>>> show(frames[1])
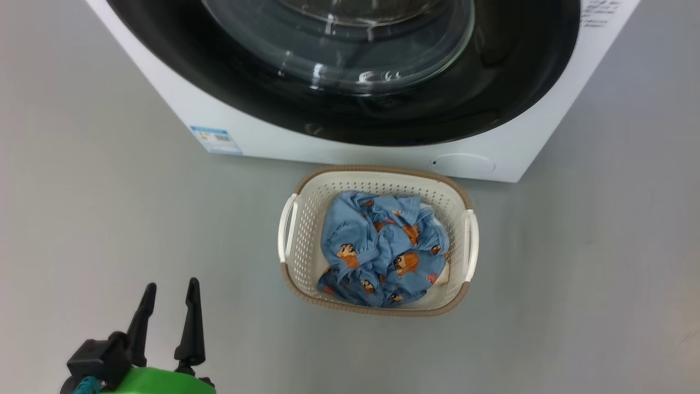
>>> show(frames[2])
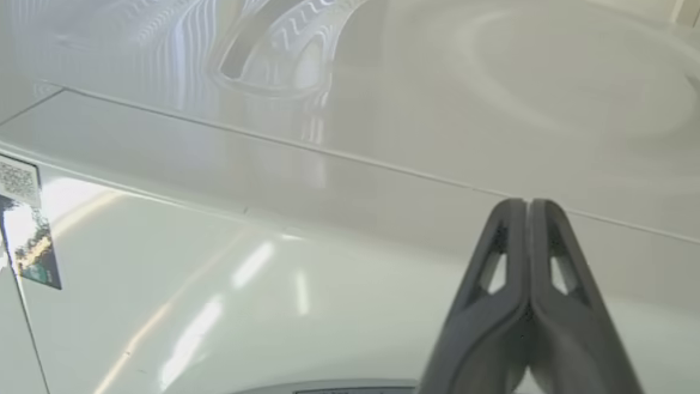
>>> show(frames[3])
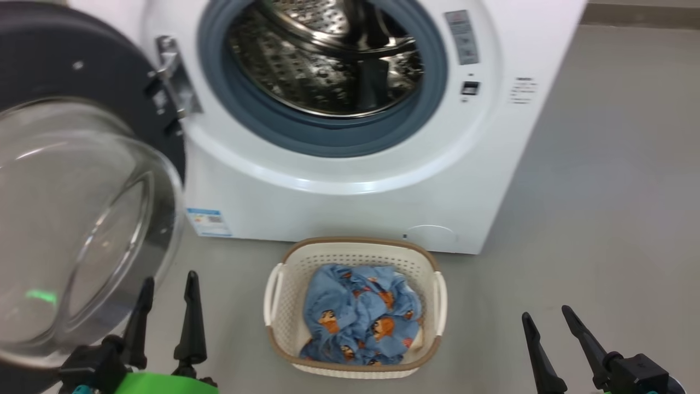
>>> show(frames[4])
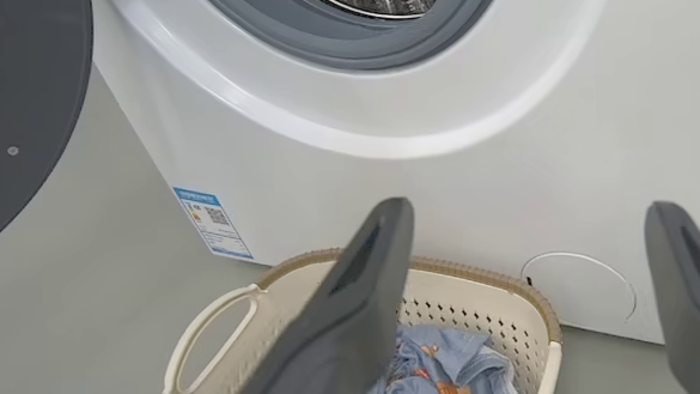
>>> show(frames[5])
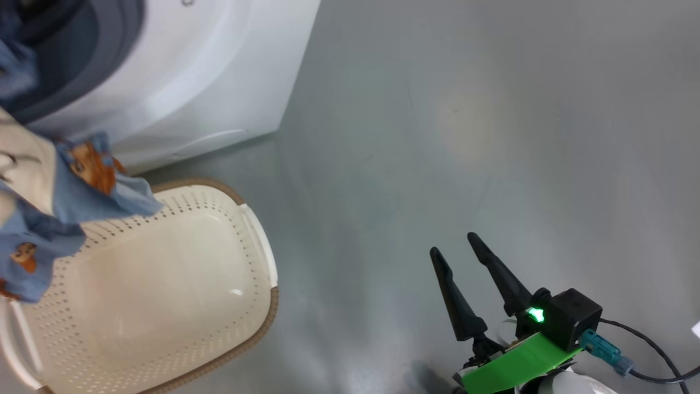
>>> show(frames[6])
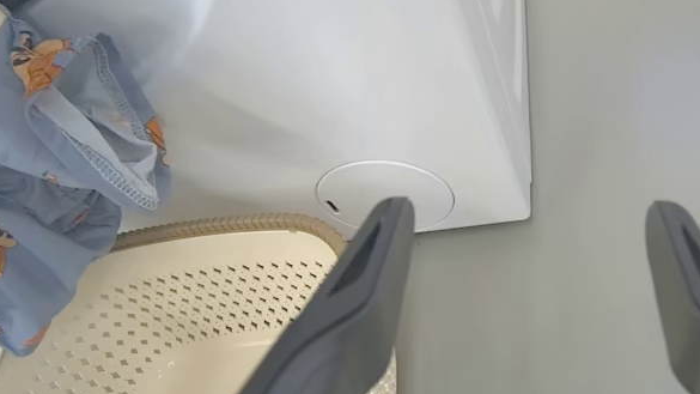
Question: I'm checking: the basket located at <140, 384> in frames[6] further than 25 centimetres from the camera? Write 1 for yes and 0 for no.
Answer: 1

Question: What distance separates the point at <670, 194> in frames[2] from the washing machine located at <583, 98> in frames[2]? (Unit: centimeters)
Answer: 10

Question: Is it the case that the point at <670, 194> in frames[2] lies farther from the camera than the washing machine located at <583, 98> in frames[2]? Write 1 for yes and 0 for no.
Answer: 0

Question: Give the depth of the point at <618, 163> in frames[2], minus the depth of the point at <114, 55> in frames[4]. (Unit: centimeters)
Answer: -33

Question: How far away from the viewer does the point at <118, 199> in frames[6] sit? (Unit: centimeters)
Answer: 36

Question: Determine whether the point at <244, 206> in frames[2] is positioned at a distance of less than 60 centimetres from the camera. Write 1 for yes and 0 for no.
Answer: 1

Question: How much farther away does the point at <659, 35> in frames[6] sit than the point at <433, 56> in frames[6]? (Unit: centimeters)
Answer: 22

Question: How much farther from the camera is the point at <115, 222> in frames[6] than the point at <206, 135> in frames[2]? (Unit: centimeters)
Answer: 15

